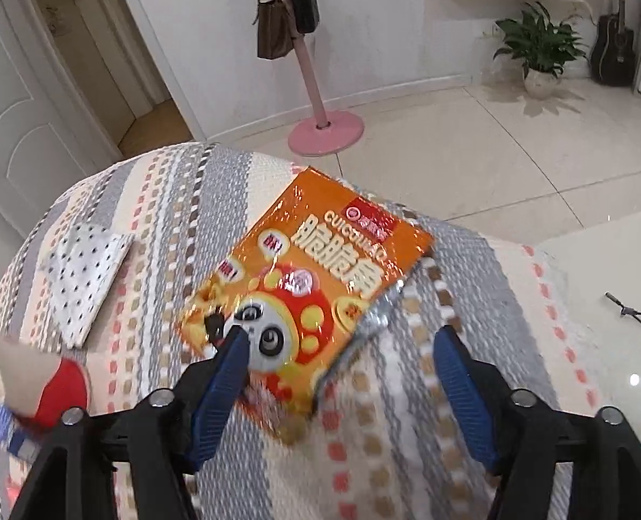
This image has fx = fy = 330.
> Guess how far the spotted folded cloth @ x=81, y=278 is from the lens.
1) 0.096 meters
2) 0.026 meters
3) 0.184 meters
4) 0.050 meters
3
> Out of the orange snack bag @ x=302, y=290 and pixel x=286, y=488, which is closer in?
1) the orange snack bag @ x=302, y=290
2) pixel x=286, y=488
2
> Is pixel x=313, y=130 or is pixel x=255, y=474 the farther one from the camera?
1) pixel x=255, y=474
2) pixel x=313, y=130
2
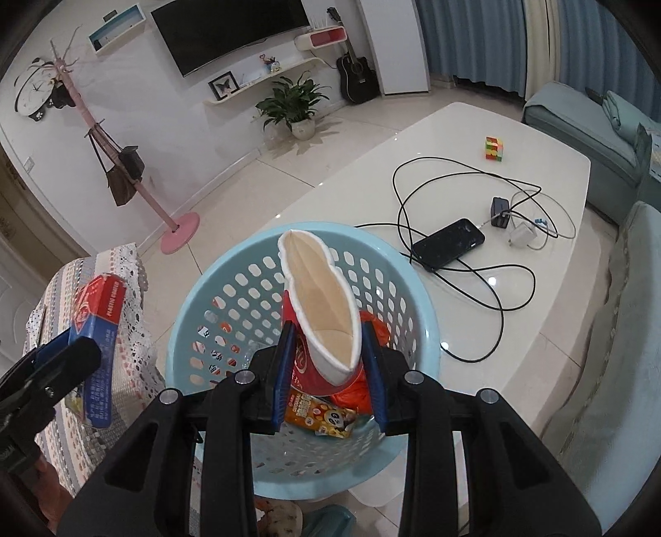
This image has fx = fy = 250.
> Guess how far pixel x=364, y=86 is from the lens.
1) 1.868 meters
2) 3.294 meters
1
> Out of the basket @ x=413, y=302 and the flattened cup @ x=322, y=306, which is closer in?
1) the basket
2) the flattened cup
2
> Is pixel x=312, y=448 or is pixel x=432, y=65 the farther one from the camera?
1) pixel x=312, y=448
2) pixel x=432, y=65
2
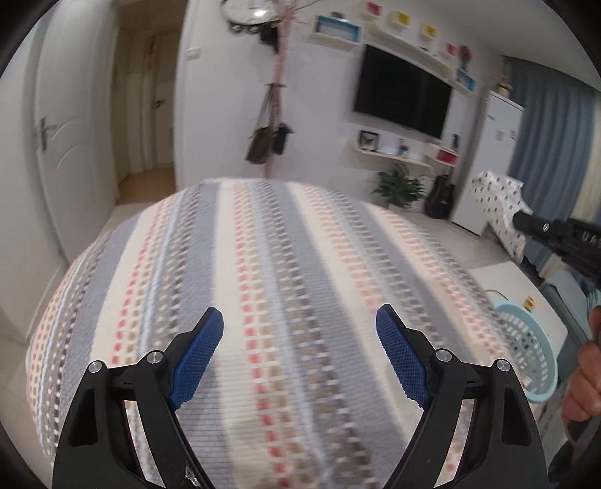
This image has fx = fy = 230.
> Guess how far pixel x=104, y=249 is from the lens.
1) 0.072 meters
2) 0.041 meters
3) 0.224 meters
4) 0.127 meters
3
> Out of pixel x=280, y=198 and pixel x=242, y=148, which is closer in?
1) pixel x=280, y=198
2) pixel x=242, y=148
1
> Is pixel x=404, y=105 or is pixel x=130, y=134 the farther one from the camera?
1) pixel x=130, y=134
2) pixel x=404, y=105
1
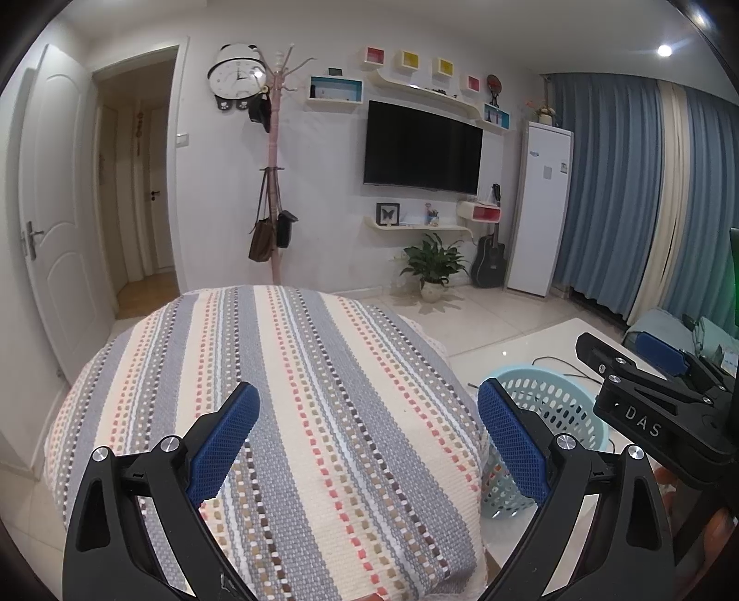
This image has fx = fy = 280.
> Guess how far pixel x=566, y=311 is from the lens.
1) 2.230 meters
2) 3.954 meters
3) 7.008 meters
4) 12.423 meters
1
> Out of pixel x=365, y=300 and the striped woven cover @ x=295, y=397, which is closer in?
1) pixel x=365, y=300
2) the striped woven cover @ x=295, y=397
2
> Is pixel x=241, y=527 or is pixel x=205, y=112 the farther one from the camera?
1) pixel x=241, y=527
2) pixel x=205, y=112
2
